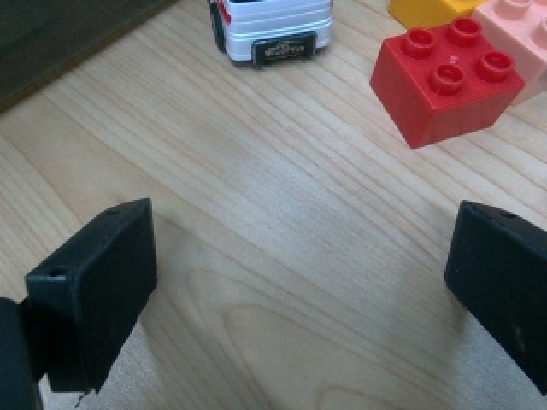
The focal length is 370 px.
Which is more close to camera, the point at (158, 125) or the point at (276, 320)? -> the point at (276, 320)
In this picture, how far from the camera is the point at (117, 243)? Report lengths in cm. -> 7.0 cm
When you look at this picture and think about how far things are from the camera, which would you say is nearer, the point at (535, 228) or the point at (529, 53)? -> the point at (535, 228)
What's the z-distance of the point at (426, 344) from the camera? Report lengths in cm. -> 9.4 cm
